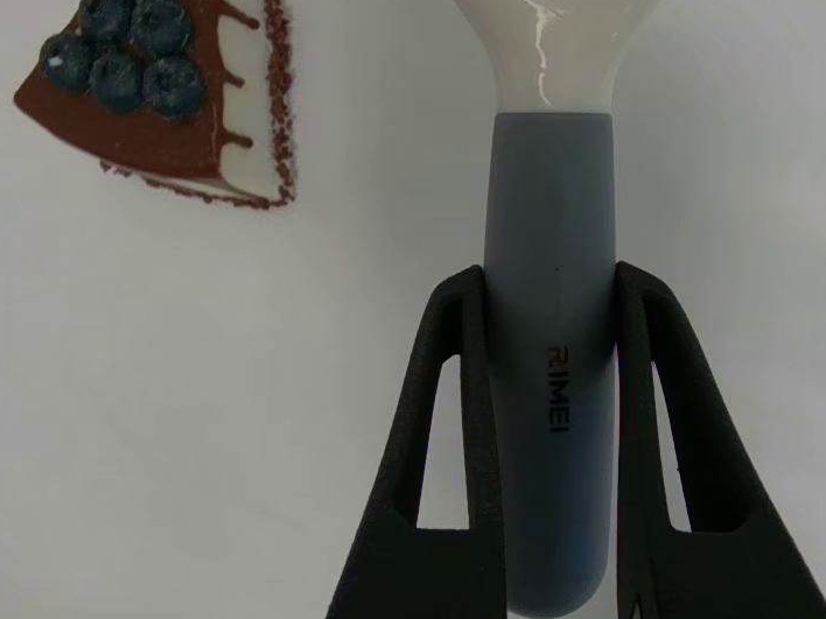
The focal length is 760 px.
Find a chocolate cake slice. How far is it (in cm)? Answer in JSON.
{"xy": [156, 84], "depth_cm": 18.5}
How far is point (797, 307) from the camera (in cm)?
20.0
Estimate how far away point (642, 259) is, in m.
0.209
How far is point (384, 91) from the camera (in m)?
0.224
